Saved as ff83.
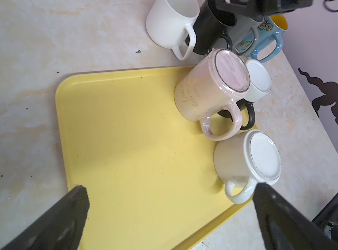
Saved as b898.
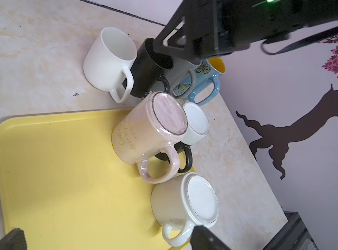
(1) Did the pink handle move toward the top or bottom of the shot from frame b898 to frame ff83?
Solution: top
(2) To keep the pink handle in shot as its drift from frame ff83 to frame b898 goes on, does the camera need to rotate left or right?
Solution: left
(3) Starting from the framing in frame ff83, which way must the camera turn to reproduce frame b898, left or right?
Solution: right
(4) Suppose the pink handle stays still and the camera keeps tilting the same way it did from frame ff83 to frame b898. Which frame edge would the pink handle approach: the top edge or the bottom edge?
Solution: the bottom edge
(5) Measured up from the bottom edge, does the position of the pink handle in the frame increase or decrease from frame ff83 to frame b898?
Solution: decrease
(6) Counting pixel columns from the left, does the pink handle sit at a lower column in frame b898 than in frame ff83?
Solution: yes
